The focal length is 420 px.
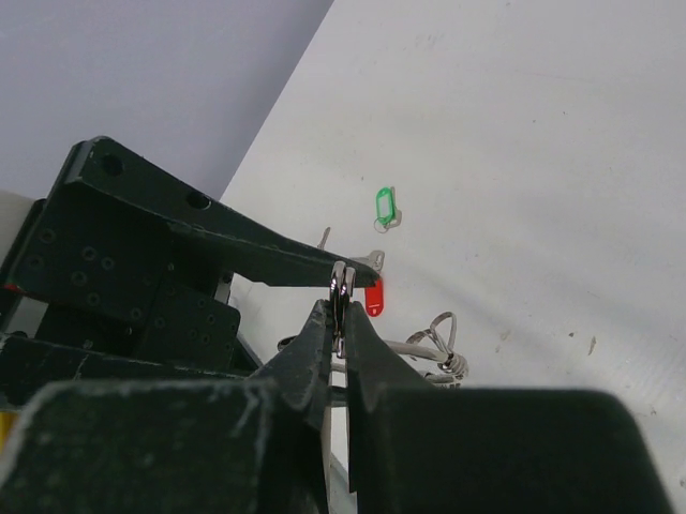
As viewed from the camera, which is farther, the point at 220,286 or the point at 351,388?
the point at 220,286

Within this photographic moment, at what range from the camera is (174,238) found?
0.171 metres

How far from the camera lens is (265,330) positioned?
1.850ft

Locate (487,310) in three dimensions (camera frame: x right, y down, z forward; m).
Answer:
(0.130, 0.046, 0.381)

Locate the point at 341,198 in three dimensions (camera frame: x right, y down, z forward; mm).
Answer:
(-4, -80, 548)

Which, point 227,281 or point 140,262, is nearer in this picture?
point 140,262

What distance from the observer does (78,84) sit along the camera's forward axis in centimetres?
60.0

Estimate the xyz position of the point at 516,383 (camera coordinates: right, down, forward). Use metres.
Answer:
(0.143, 0.103, 0.346)

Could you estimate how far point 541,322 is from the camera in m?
0.348

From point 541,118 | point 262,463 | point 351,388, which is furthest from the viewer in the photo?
point 541,118

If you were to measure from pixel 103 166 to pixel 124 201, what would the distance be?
0.047 ft

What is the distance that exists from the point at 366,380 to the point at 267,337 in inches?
19.65

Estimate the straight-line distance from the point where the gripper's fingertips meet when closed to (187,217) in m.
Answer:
0.071

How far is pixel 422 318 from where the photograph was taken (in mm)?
419

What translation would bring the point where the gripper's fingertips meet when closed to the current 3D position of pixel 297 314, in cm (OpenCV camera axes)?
(-5.9, 5.2, 38.4)

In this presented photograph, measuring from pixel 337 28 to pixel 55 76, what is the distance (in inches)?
16.72

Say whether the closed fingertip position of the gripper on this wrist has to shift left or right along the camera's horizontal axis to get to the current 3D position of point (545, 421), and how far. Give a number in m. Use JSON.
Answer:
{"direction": "right", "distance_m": 0.017}

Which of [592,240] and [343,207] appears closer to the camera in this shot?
[592,240]

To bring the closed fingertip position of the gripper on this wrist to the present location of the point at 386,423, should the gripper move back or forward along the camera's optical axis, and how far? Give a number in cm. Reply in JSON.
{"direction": "back", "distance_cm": 11.5}

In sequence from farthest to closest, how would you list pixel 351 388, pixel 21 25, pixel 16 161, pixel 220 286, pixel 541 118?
pixel 16 161 → pixel 21 25 → pixel 541 118 → pixel 220 286 → pixel 351 388

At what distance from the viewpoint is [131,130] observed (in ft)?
2.188

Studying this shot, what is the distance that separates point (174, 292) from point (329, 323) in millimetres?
96

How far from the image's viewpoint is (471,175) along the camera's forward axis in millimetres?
435

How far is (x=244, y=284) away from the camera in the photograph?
0.626 metres

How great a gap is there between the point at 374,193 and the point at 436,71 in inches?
6.64

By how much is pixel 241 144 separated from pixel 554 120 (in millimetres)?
565

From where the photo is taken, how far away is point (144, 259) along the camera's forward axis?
170mm
